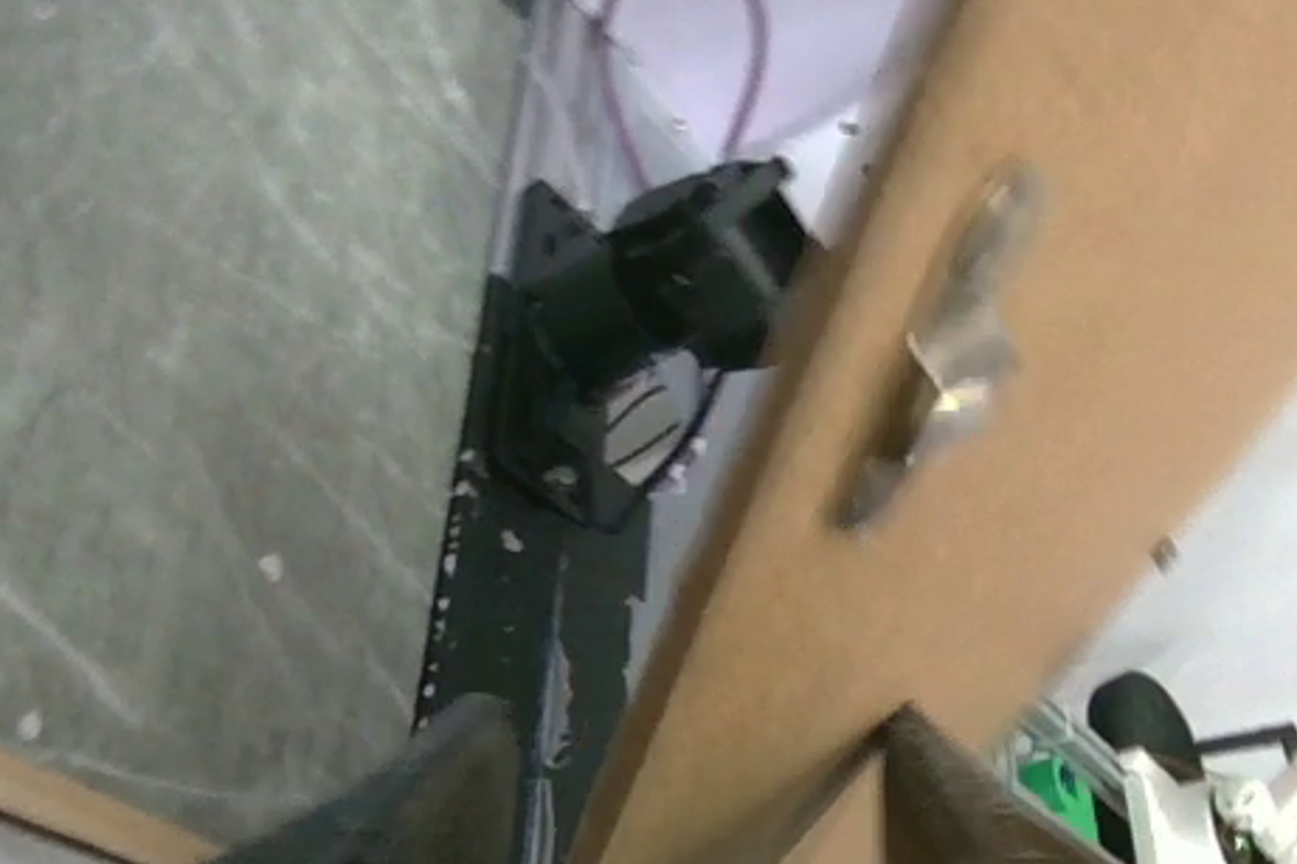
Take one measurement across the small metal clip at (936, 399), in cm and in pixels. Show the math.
Real span ~ 3.3 cm
Endpoints: (877, 520), (1040, 192)
Span in the image = sqrt((1040 - 877)**2 + (520 - 192)**2) = 366 px
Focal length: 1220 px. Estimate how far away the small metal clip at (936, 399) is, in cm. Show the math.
Depth = focal length * real span / span in the image = 1220 * 3.3 / 366 = 11.0 cm
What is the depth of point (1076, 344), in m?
0.126
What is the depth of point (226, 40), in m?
0.509
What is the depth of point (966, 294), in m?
0.104
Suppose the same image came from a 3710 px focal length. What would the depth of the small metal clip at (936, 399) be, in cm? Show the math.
Depth = focal length * real span / span in the image = 3710 * 3.3 / 366 = 33.5 cm
